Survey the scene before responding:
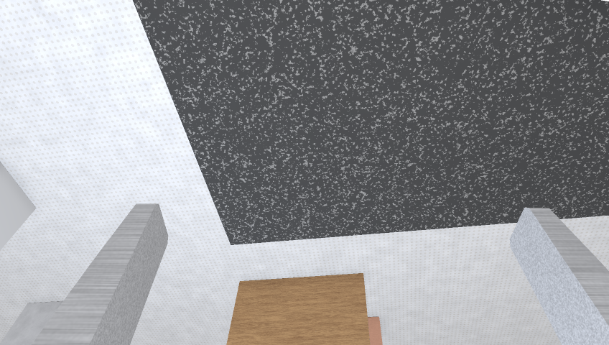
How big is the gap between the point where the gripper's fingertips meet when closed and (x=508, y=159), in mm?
309

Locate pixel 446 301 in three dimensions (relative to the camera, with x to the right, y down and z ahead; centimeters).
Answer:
(70.8, 64.3, 195.8)

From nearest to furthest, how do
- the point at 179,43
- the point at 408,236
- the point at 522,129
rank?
1. the point at 179,43
2. the point at 522,129
3. the point at 408,236

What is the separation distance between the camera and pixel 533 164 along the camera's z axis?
36.5cm

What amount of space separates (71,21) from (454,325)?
7.079ft

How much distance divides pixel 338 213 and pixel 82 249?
1.807 m

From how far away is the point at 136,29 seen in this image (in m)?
1.192

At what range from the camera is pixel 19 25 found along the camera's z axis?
1.199 m

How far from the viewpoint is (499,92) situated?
322 mm

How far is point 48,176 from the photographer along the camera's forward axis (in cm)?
156.6

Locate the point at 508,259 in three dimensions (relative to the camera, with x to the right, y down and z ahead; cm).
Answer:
(90.8, 38.9, 175.1)

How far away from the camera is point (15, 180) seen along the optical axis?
1.586 m

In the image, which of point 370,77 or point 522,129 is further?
point 522,129

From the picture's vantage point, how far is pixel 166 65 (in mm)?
321

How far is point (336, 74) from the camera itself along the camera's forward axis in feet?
1.046

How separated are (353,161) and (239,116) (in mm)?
114

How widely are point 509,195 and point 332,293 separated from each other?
1.492m

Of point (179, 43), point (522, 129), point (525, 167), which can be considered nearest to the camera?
point (179, 43)

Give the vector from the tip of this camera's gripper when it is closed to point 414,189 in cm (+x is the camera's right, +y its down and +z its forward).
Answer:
(9.9, 0.3, 27.7)

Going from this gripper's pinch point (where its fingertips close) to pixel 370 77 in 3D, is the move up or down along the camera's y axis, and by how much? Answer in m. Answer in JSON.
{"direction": "up", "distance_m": 0.091}

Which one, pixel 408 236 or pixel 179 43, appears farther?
pixel 408 236

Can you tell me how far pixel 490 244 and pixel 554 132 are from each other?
151.1cm

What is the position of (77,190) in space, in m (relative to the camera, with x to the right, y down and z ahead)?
(-0.929, 0.072, 1.605)

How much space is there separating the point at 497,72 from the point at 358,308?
5.068 ft

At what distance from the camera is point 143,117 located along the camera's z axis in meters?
1.380

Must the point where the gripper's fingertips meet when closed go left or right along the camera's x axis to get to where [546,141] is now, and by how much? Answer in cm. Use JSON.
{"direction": "right", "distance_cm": 20.5}

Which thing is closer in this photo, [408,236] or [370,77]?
[370,77]
